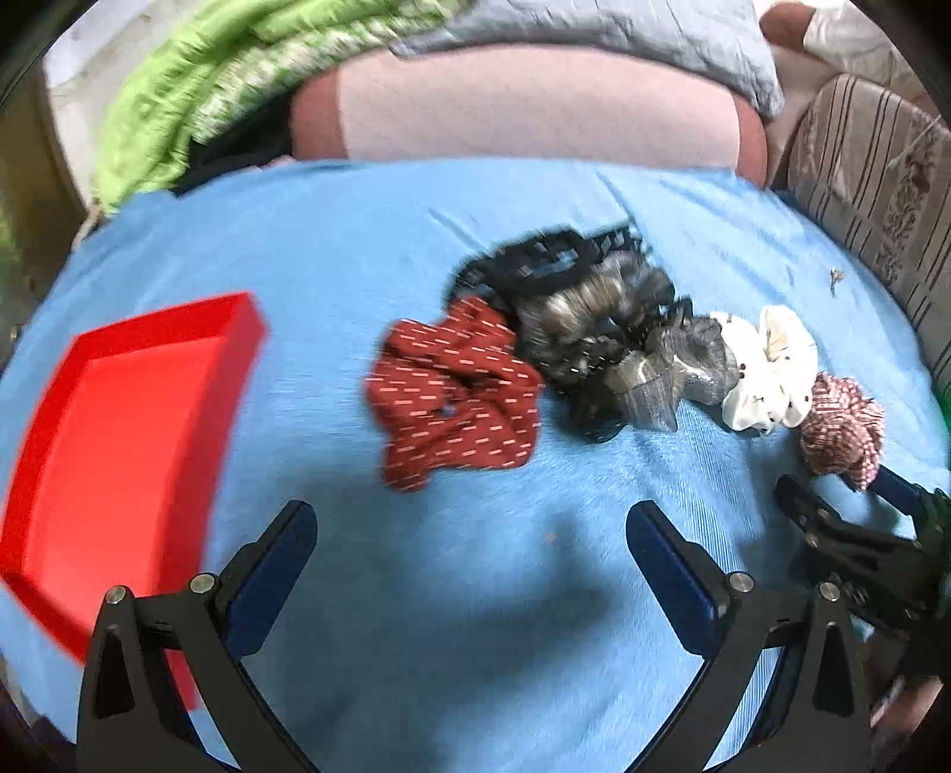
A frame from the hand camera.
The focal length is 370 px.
i wonder if the dark red dotted scrunchie is wider than 200 mm
Yes or no? no
Length of the straight line joining the dark red dotted scrunchie @ (455, 399) and the blue cloth @ (476, 625)? around 92 mm
Of the blue cloth and the dark red dotted scrunchie, which has the smaller depth? the blue cloth
